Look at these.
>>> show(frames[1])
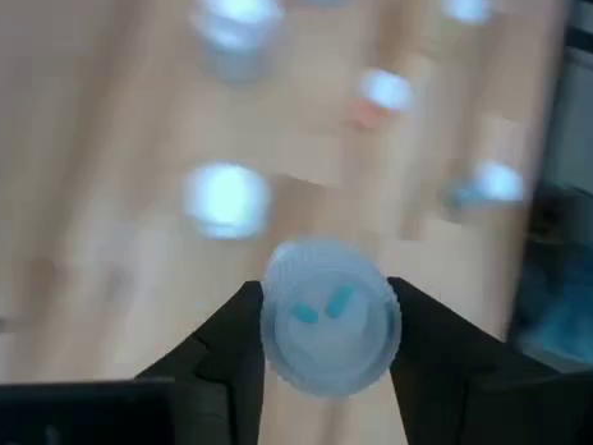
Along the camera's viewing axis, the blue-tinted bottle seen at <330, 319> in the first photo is 9.0 centimetres out.
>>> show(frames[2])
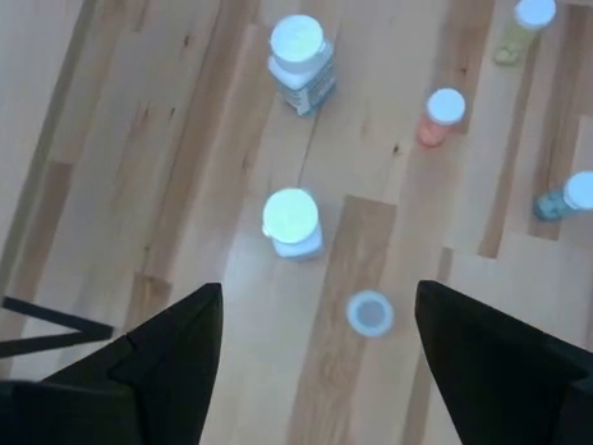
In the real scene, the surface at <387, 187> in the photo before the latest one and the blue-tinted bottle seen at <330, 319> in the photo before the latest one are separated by 29.5 centimetres, point to point.
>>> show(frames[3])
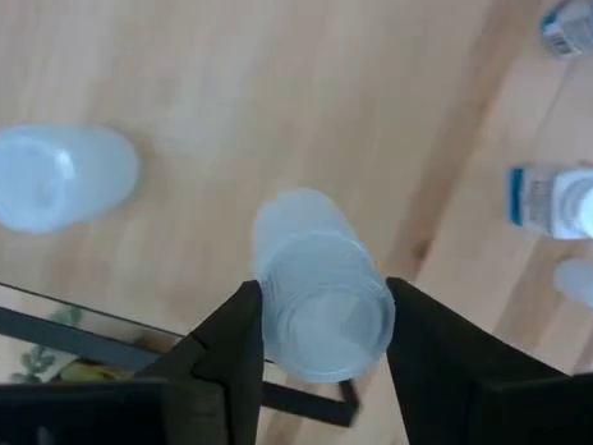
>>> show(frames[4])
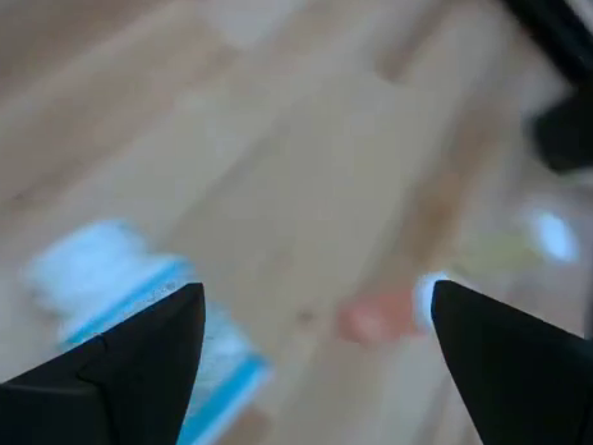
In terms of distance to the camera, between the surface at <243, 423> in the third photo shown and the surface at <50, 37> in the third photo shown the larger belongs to the surface at <50, 37> in the third photo shown.
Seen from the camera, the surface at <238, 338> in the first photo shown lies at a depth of 7.3 centimetres.
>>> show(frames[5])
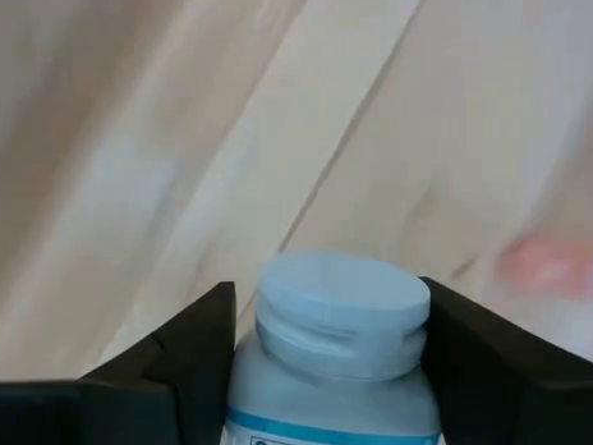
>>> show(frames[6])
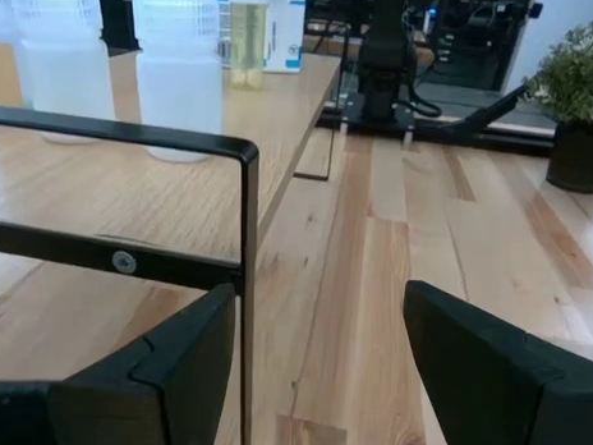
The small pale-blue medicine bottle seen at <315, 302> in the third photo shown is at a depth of 9.3 centimetres.
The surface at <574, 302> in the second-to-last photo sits 19.7 centimetres from the camera.
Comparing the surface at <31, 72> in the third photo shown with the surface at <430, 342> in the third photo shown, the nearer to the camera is the surface at <430, 342> in the third photo shown.
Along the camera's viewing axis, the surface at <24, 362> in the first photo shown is 30.2 centimetres out.
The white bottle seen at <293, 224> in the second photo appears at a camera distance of 28.6 centimetres.
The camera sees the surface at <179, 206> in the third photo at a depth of 18.1 centimetres.
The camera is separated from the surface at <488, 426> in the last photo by 7.0 centimetres.
